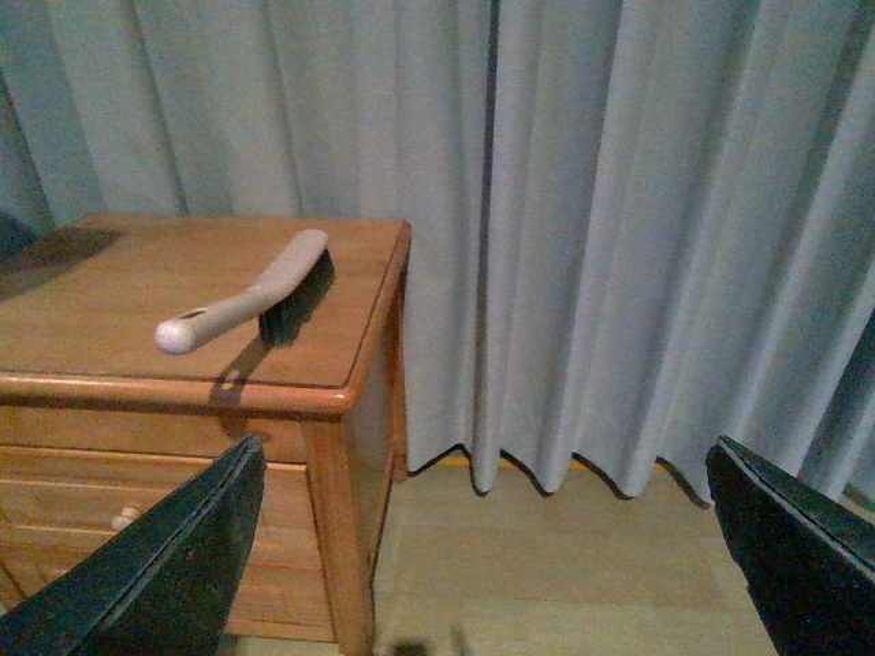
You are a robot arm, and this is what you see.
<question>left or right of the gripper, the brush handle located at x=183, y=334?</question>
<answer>The side of the gripper that the brush handle located at x=183, y=334 is on is the left.</answer>
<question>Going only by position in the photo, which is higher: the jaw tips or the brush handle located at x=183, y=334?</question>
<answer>The brush handle located at x=183, y=334 is higher in the photo.</answer>
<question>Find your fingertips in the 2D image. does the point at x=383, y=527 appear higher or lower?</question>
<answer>In the 2D image, the point at x=383, y=527 appears lower than the fingertips.</answer>
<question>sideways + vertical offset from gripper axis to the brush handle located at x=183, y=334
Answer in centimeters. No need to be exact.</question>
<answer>The in-plane displacement from the gripper axis to the brush handle located at x=183, y=334 amounts to 16cm left and 10cm down.</answer>
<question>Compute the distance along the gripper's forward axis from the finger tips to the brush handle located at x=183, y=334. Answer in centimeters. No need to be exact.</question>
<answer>The forward offset of the brush handle located at x=183, y=334 from the gripper's fingertips along the gripper's pointing direction is 21cm.</answer>
